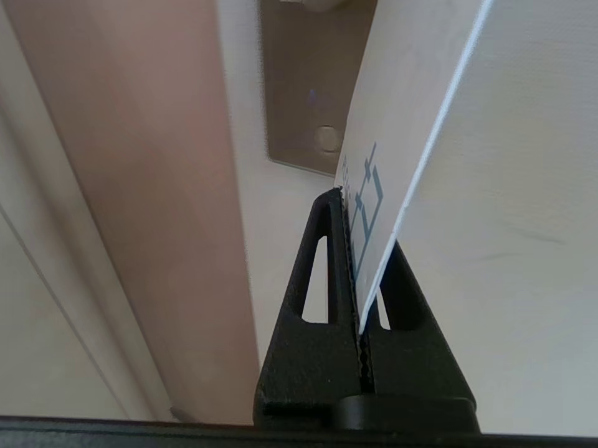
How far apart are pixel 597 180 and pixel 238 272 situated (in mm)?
395

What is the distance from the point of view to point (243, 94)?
187mm

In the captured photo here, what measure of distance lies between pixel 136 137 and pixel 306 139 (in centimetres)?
29.9

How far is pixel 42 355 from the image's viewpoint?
51.1cm

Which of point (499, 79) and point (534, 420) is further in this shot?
point (534, 420)

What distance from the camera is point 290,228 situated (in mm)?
226

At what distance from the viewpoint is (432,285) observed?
201 millimetres

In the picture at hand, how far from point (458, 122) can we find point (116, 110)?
0.367 meters

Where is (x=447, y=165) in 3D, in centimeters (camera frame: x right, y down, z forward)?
(6.1, -2.4, 16.3)

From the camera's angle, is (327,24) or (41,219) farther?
(41,219)

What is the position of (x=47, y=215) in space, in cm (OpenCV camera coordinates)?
(-29.9, -1.0, 46.9)

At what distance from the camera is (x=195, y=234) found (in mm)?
475

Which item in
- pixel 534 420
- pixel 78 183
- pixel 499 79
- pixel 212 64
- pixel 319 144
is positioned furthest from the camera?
pixel 78 183

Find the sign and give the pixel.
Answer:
(404,124)

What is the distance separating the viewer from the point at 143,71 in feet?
1.173

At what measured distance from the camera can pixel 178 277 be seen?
22.08 inches

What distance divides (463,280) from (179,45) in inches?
11.00

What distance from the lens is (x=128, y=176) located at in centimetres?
46.9
